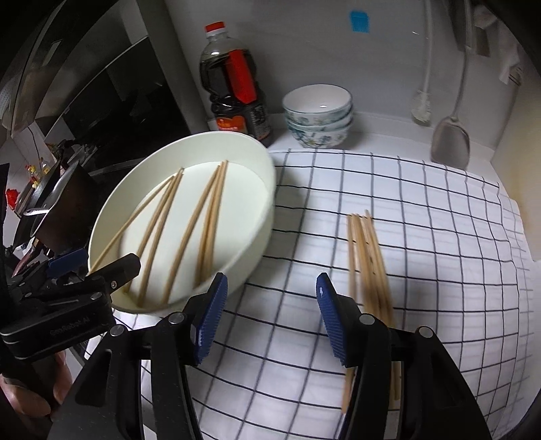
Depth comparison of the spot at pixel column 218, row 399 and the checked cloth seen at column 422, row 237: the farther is the checked cloth seen at column 422, row 237.
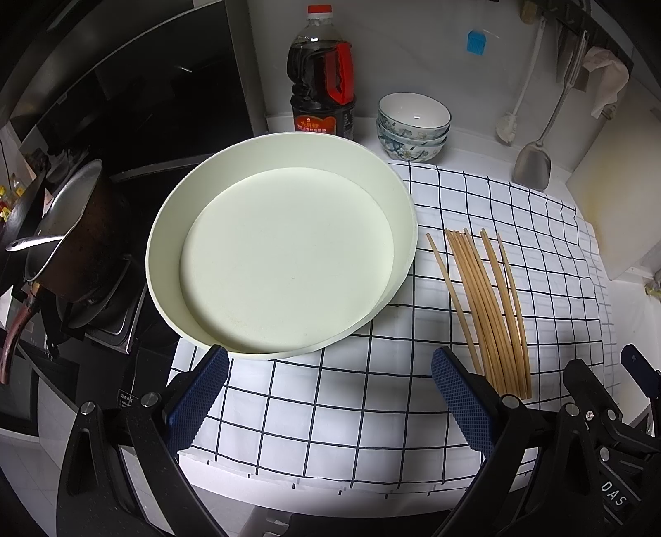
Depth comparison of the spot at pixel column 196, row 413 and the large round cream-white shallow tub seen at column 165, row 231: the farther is the large round cream-white shallow tub seen at column 165, row 231.
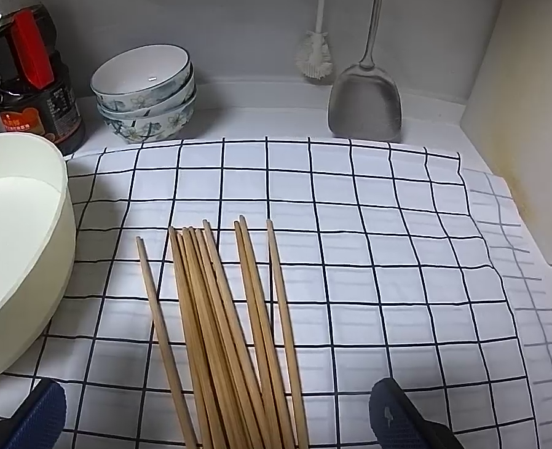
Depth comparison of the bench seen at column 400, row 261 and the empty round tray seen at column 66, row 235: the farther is the bench.
